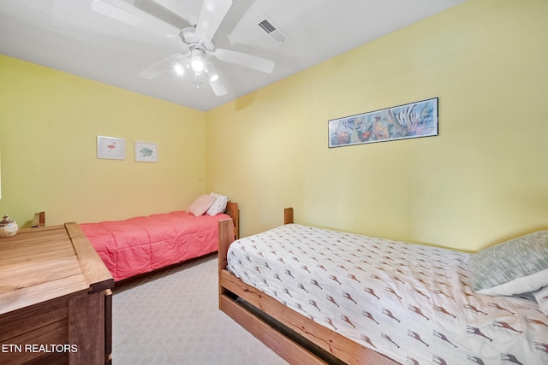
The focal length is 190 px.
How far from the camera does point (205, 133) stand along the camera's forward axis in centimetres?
371

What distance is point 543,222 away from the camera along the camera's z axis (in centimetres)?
122

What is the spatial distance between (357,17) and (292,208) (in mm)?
1928

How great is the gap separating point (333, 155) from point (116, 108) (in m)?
3.04

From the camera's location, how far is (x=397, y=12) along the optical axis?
1.50 meters

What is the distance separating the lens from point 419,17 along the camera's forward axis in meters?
1.55

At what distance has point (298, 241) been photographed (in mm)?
1695

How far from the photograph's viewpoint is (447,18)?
148 centimetres

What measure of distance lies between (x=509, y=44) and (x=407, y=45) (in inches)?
24.2

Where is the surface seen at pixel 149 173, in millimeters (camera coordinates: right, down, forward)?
(-1980, -136, 3055)

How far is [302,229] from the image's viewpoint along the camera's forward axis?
6.87ft

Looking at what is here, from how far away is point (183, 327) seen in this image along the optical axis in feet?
4.96

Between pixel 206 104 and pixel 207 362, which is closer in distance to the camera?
pixel 207 362

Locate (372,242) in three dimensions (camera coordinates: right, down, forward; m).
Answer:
(0.85, 0.51, 1.65)

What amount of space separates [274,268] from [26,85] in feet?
10.8

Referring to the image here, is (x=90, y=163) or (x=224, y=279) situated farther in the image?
(x=90, y=163)

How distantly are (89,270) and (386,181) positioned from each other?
2081mm

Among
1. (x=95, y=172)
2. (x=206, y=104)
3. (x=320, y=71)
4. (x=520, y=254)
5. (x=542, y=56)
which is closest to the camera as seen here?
(x=520, y=254)

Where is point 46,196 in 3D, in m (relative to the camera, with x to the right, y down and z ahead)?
(-2.67, 0.16, 2.26)

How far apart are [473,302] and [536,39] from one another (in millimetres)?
1686

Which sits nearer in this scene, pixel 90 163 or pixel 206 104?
pixel 90 163

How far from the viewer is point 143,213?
300cm

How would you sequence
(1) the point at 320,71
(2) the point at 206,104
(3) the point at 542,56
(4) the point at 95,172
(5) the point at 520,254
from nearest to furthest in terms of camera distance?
(5) the point at 520,254, (3) the point at 542,56, (1) the point at 320,71, (4) the point at 95,172, (2) the point at 206,104
